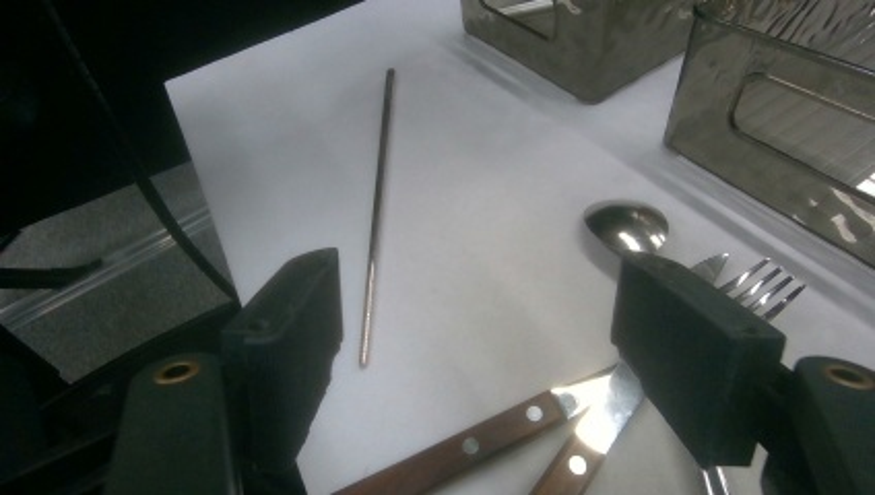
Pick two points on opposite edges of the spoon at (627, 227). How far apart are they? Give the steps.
Real size ≈ 3.4 cm
Edges: (593, 230), (668, 225)
Size in pixels = sqrt((668 - 593)^2 + (230 - 225)^2) = 75 px
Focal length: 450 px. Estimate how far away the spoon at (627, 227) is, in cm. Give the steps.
Depth = focal length * real size / size in pixels = 450 * 3.4 / 75 = 20.4 cm
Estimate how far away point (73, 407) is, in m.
0.288
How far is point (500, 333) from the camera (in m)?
0.201
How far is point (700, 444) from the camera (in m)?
0.072
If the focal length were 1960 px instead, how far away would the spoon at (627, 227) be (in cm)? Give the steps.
Depth = focal length * real size / size in pixels = 1960 * 3.4 / 75 = 88.9 cm
